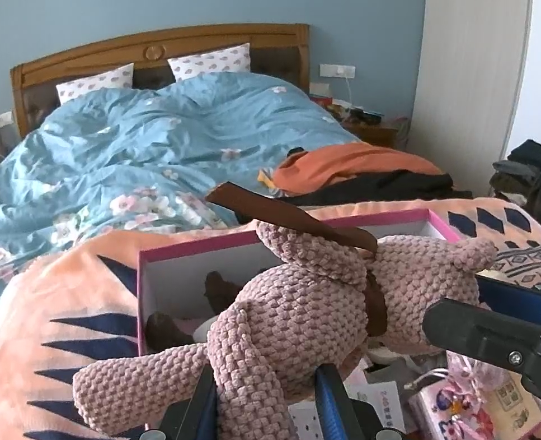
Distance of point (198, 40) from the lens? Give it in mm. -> 1739 mm.
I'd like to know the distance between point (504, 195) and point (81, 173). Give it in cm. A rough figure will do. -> 180 cm.
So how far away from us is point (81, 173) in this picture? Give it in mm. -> 1081 mm.
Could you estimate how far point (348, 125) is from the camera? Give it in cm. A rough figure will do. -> 192 cm.
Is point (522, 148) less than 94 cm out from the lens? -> No.
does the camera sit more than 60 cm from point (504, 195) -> Yes.
